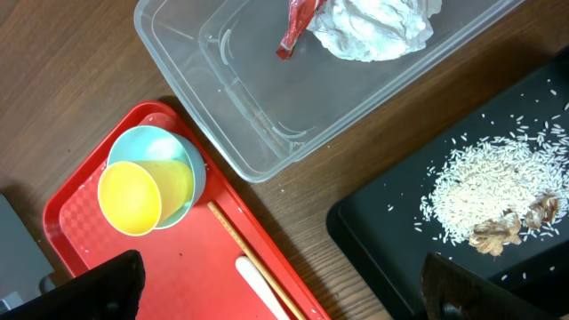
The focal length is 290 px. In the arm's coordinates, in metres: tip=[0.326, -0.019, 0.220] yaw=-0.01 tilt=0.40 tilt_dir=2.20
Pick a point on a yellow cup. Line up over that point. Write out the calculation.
Yellow cup: at (145, 187)
Going straight down, the gripper lands at: (334, 168)
Gap right in the picture ~ -0.186 m
Gap up in the picture ~ -0.017 m
Picture right, in the arm's axes = (cos(yaw), sin(yaw)) = (cos(-0.01), sin(-0.01)) = (1.000, -0.010)
Picture up, in the arm's axes = (-sin(yaw), cos(yaw)) = (0.010, 1.000)
Move = gap right * picture right + gap up * picture up = -0.186 * (1.000, -0.010) + (-0.017) * (0.010, 1.000) = (-0.186, -0.015) m
New position = tip + move = (0.326, -0.019) + (-0.186, -0.015) = (0.140, -0.034) m
Distance to move = sqrt((-0.186)**2 + (-0.015)**2) = 0.187 m
Already lined up (within 0.02 m)? 0.187 >= 0.02, so no
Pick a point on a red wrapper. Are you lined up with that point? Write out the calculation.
Red wrapper: at (299, 16)
Going straight down, the gripper lands at: (334, 168)
Gap right in the picture ~ -0.036 m
Gap up in the picture ~ 0.153 m
Picture right, in the arm's axes = (cos(yaw), sin(yaw)) = (cos(-0.01), sin(-0.01)) = (1.000, -0.010)
Picture up, in the arm's axes = (-sin(yaw), cos(yaw)) = (0.010, 1.000)
Move = gap right * picture right + gap up * picture up = -0.036 * (1.000, -0.010) + 0.153 * (0.010, 1.000) = (-0.034, 0.153) m
New position = tip + move = (0.326, -0.019) + (-0.034, 0.153) = (0.292, 0.134) m
Distance to move = sqrt((-0.034)**2 + 0.153**2) = 0.157 m
Lined up (within 0.02 m)? 0.157 >= 0.02, so no
